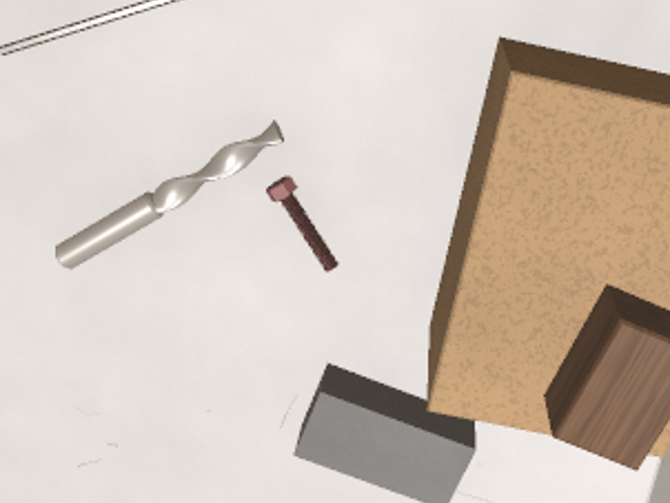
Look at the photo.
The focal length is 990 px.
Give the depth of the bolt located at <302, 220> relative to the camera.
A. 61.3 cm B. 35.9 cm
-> B
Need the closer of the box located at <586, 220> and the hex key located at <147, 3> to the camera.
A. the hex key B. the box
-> B
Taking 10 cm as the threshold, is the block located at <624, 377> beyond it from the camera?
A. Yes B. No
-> A
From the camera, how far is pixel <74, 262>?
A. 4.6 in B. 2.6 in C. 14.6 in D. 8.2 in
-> C
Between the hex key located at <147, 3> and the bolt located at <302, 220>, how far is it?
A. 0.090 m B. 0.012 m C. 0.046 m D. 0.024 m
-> A
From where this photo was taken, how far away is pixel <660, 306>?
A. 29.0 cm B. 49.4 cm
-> A
